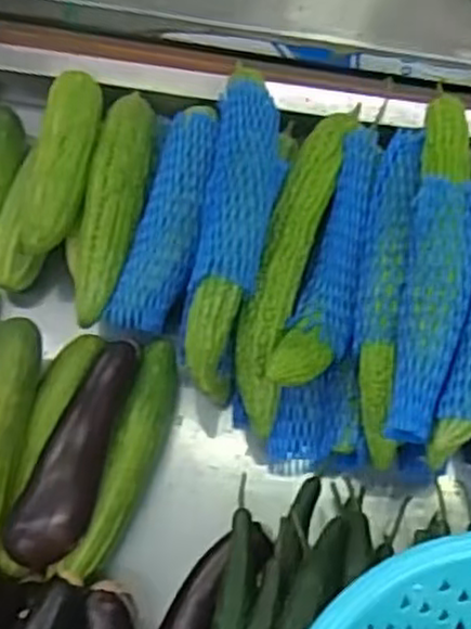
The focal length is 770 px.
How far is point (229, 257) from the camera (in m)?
0.72
